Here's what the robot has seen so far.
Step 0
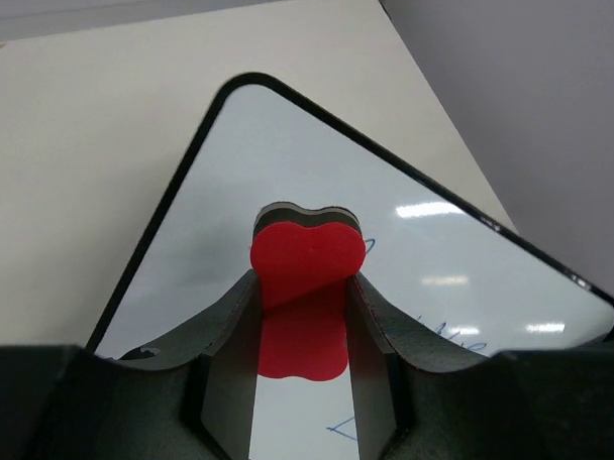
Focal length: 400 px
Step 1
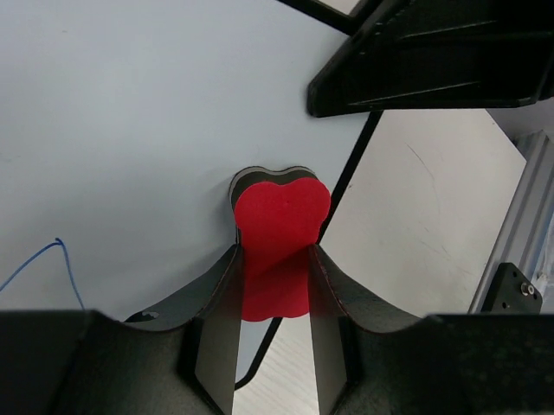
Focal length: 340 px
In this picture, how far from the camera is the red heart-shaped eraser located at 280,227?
13.7cm
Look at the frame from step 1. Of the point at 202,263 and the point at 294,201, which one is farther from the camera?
the point at 202,263
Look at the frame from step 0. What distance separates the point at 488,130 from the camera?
53.2cm
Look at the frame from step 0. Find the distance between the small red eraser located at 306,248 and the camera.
13.2cm
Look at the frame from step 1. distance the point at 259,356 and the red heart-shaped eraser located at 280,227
11.3cm
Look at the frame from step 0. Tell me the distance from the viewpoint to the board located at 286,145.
19.3cm
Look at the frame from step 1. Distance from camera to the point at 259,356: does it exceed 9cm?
yes
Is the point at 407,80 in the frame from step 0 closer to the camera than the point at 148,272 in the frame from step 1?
no
